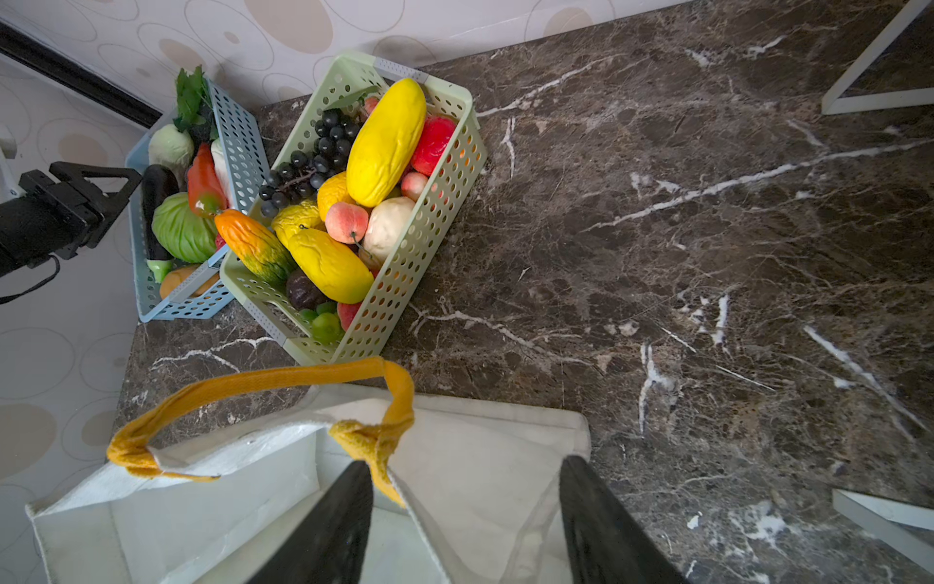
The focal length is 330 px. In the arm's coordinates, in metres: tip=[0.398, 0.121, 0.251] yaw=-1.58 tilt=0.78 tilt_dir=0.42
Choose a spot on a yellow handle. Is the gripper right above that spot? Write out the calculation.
Yellow handle: pixel (368, 443)
Spot straight below the gripper: (558, 403)
Gap right in the picture ≈ -0.051 m
Gap up in the picture ≈ 0.001 m
Picture right, in the arm's axes = (cos(yaw), sin(yaw)) = (cos(-1.58), sin(-1.58)) = (-0.009, -1.000)
Picture up, in the arm's axes = (-sin(yaw), cos(yaw)) = (1.000, -0.009)
Move = gap right × picture right + gap up × picture up = -0.051 × (-0.009, -1.000) + 0.001 × (1.000, -0.009) = (0.001, 0.051) m
Goal = tip + move = (0.398, 0.121) + (0.001, 0.051) = (0.399, 0.172) m
Distance to move = √(0.001² + 0.051²) = 0.051 m
Lined up (within 0.02 m)? 0.051 ≥ 0.02, so no
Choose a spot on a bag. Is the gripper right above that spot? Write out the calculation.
Bag: pixel (189, 516)
Spot straight below the gripper: (558, 403)
Gap right in the picture ≈ -0.249 m
Gap up in the picture ≈ -0.069 m
Picture right, in the arm's axes = (cos(yaw), sin(yaw)) = (cos(-1.58), sin(-1.58)) = (-0.009, -1.000)
Picture up, in the arm's axes = (-sin(yaw), cos(yaw)) = (1.000, -0.009)
Move = gap right × picture right + gap up × picture up = -0.249 × (-0.009, -1.000) + (-0.069) × (1.000, -0.009) = (-0.067, 0.250) m
Goal = tip + move = (0.398, 0.121) + (-0.067, 0.250) = (0.331, 0.371) m
Distance to move = √((-0.067)² + 0.250²) = 0.259 m
Lined up (within 0.02 m)? 0.259 ≥ 0.02, so no
